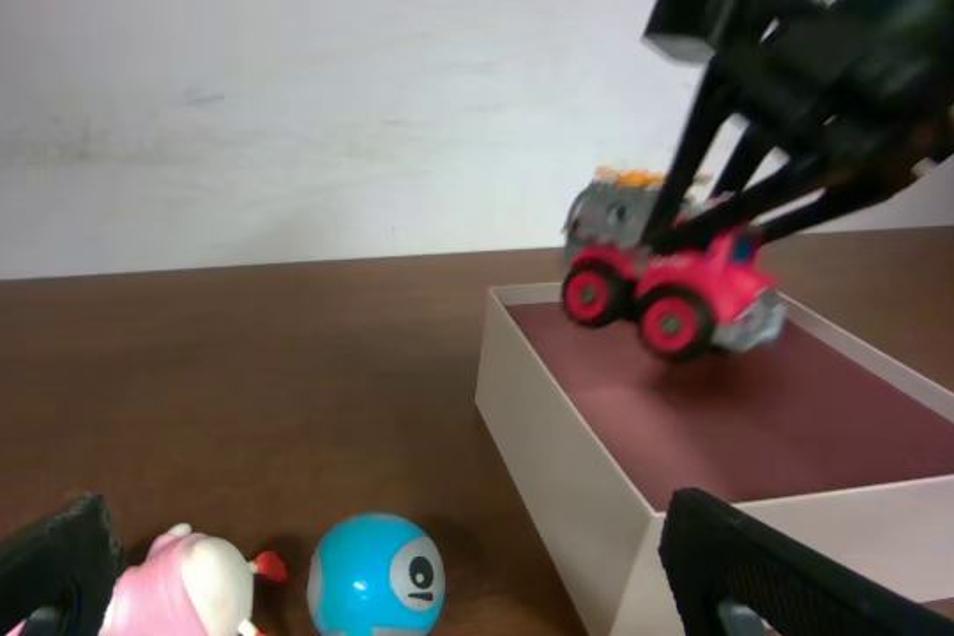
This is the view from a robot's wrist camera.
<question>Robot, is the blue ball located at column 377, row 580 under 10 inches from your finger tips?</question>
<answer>Yes</answer>
